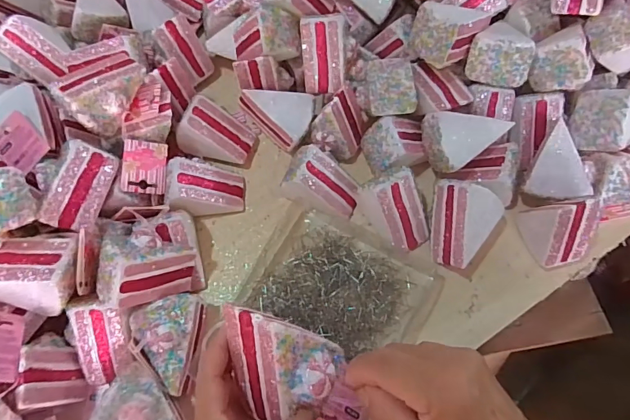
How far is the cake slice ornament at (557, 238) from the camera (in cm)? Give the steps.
Endpoints: (515, 221), (599, 221)
Real size ≈ 8.6 cm
Apparent size = 599 - 515 = 84 px
Focal length ≈ 420 px
Distance = focal length * real size / apparent size = 420 * 8.6 / 84 = 43.0 cm
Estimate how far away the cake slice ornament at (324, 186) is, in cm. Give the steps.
Endpoints: (288, 166), (358, 195)
Real size ≈ 8.7 cm
Apparent size = sqrt((358 - 288)^2 + (195 - 166)^2) = 76 px
Distance = focal length * real size / apparent size = 420 * 8.7 / 76 = 48.1 cm
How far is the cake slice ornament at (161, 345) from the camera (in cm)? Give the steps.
Endpoints: (173, 295), (173, 396)
Real size ≈ 9.7 cm
Apparent size = 396 - 295 = 101 px
Distance = focal length * real size / apparent size = 420 * 9.7 / 101 = 40.3 cm
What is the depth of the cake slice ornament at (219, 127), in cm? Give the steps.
Endpoints: (182, 116), (250, 158)
Real size ≈ 9.9 cm
Apparent size = sqrt((250 - 182)^2 + (158 - 116)^2) = 80 px
Distance = focal length * real size / apparent size = 420 * 9.9 / 80 = 52.0 cm
